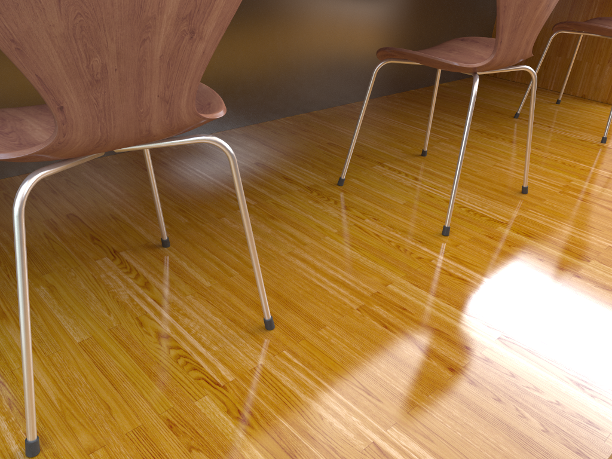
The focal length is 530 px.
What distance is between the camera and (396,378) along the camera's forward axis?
0.87 meters

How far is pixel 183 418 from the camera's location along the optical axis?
2.54ft

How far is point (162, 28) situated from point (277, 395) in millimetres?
546

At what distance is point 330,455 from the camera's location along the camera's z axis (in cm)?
73

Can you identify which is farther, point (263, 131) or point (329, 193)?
point (263, 131)

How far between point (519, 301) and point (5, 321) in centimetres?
97

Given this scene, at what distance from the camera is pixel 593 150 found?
6.34 ft

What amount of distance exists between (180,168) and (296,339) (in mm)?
815

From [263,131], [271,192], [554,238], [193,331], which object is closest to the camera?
[193,331]

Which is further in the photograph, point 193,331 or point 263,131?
point 263,131

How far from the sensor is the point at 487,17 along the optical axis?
2.76 m

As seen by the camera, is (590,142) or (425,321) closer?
(425,321)

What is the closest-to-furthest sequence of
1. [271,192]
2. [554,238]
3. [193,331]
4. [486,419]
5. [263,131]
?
[486,419] → [193,331] → [554,238] → [271,192] → [263,131]

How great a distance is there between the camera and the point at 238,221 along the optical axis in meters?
1.30

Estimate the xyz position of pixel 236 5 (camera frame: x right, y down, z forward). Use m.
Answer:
(-0.09, -0.29, 0.68)

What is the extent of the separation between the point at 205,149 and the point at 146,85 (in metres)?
1.08

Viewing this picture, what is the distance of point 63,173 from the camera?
1.49 m

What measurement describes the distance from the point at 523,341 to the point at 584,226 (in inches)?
22.9

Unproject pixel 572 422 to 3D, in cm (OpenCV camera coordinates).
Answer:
(41, 30, 81)

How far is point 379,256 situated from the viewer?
1.20 meters

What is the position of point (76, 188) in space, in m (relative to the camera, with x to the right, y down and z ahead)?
(-0.61, -0.11, 1.41)

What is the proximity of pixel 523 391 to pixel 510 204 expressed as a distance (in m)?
0.74

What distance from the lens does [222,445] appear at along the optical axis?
74 centimetres
